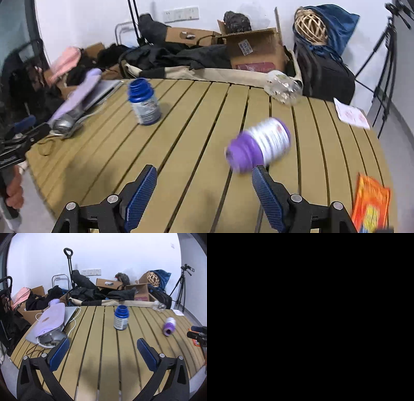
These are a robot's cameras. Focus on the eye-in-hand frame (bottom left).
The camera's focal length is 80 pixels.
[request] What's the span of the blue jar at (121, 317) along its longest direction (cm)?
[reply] Roughly 10.7 centimetres.
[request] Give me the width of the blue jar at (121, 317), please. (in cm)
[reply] Roughly 5.7 centimetres.
